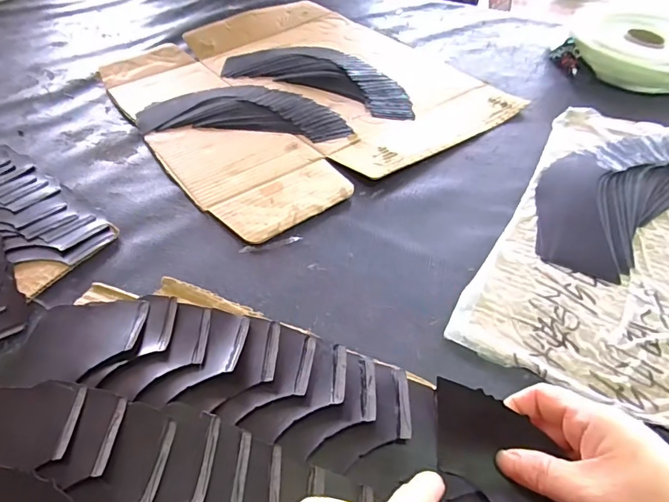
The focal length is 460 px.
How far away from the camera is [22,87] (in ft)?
2.137

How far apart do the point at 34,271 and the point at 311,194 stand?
0.261 m

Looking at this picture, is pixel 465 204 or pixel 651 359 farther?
pixel 465 204

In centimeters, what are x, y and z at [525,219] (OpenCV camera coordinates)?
(17.1, -2.9, 43.4)

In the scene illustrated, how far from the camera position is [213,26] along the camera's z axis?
0.730 m

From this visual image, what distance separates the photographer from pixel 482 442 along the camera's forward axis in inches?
10.70

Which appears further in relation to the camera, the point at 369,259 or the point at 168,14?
the point at 168,14

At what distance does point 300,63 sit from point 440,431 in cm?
53.2

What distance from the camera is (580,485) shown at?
0.745ft

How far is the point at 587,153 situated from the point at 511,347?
0.249 metres

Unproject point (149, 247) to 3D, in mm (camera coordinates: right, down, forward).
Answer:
(-173, -3, 416)

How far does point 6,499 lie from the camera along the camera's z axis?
247mm

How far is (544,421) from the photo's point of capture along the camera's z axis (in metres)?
0.271

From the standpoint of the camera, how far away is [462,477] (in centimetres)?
27.0

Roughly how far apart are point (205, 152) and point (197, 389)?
30.4 centimetres

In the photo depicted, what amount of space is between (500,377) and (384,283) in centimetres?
11.0

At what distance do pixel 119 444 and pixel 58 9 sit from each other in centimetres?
91.7

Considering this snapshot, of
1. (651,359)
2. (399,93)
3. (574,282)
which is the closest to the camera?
(651,359)

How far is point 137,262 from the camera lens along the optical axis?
1.322 feet

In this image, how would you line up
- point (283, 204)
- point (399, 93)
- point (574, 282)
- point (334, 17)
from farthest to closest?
point (334, 17) → point (399, 93) → point (283, 204) → point (574, 282)

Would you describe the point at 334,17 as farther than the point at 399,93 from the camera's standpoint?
Yes

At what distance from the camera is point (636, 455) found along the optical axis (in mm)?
220

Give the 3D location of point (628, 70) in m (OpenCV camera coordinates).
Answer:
(0.356, -0.221, 0.592)
